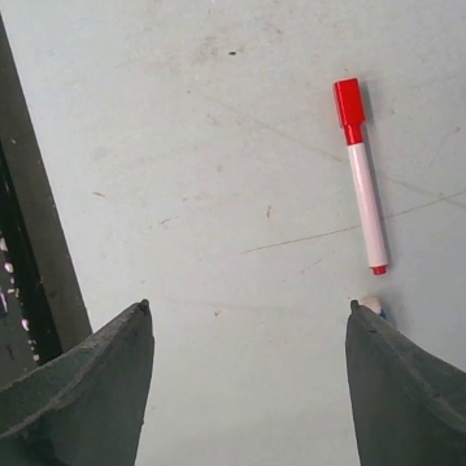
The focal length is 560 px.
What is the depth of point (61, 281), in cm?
31.7
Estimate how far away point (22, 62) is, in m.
0.310
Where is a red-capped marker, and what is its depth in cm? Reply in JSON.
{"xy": [347, 88], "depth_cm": 29.3}
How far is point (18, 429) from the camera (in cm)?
7.1
